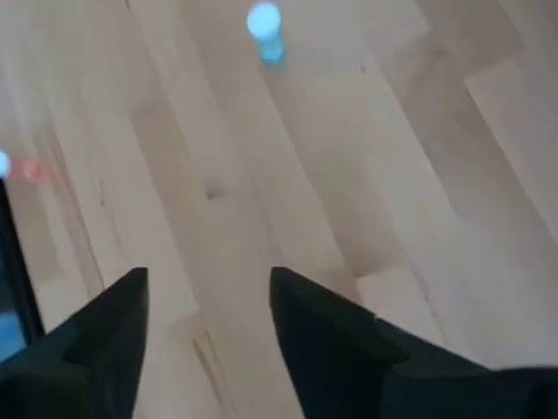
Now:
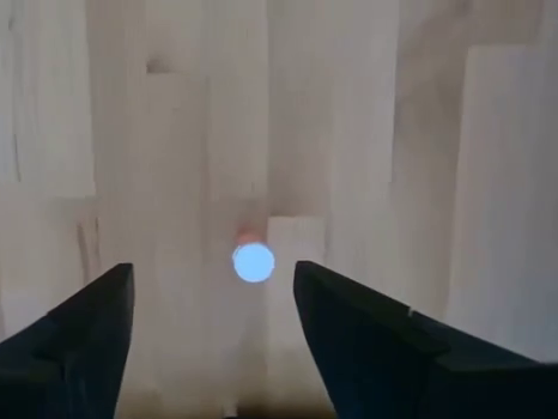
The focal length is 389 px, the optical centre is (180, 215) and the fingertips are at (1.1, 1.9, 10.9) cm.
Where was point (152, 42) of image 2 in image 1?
[205, 175]
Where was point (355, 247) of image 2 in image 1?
[458, 288]
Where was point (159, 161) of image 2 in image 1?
[241, 264]
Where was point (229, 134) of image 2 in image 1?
[289, 222]
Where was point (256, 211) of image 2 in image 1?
[341, 278]
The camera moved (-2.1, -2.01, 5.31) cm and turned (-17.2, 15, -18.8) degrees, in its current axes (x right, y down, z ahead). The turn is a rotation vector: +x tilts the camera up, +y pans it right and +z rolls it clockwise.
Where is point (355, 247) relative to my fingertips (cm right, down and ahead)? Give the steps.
Match in image 1: (458, 288)
Lens distortion: small
Corrected for the turn = (458, 288) rotated by (17.2, -15, 18.8) degrees = (307, 227)
Shift in x = 307 - 355 = -48 px
Pixels from centre = 307 - 180 = 127 px
Depth = (focal length · move right - pixels from centre · move ahead) / shift = (389 · (-2.1) - 127 · 5.31) / (-48) = (-816.9 - 674.37) / (-48) = -1491.27 / (-48) = 31.1 cm
Right of the camera = (x - centre x) · depth / focal length = (355 - 180) · 31.1 / 389 = 14.0 cm
Down from the camera = (y - centre y) · depth / focal length = (247 - 215) · 31.1 / 389 = 2.6 cm
From the fingertips = (right, down, depth) - fingertips = (14.0, 2.6, 31.1) - (1.1, 1.9, 10.9) = (12.9, 0.7, 20.2) cm
Between the fingers? no
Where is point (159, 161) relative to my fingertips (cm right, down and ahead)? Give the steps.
Match in image 1: (241, 264)
Lens distortion: small
Corrected for the turn = (241, 264) rotated by (17.2, -15, 18.8) degrees = (140, 148)
Shift in x = 140 - 159 = -19 px
Pixels from centre = 140 - 180 = -40 px
Depth = (focal length · move right - pixels from centre · move ahead) / shift = (389 · (-2.1) - (-40) · 5.31) / (-19) = (-816.9 - (-212.4)) / (-19) = -604.5 / (-19) = 31.8 cm
Right of the camera = (x - centre x) · depth / focal length = (159 - 180) · 31.8 / 389 = -1.7 cm
Down from the camera = (y - centre y) · depth / focal length = (161 - 215) · 31.8 / 389 = -4.4 cm
From the fingertips = (right, down, depth) - fingertips = (-1.7, -4.4, 31.8) - (1.1, 1.9, 10.9) = (-2.8, -6.3, 20.9) cm
Between the fingers? no
